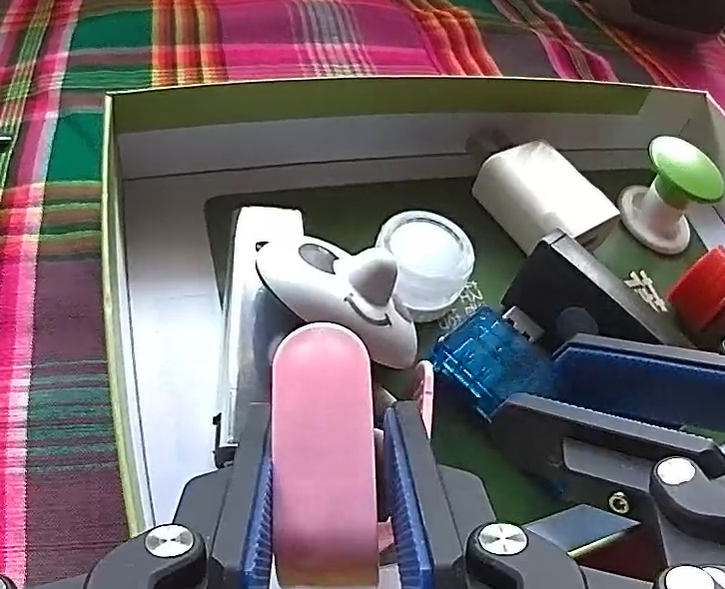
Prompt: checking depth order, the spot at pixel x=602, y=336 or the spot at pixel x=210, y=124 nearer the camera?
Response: spot at pixel x=602, y=336

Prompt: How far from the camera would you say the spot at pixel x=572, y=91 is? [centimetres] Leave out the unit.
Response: 21.1

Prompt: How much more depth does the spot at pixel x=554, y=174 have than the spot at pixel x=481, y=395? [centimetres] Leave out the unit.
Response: 4.5

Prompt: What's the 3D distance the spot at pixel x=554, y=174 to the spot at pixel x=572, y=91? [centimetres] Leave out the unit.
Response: 4.2

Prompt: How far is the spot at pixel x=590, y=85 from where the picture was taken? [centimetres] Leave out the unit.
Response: 21.2

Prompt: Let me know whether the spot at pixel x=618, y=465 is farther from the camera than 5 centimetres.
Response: yes

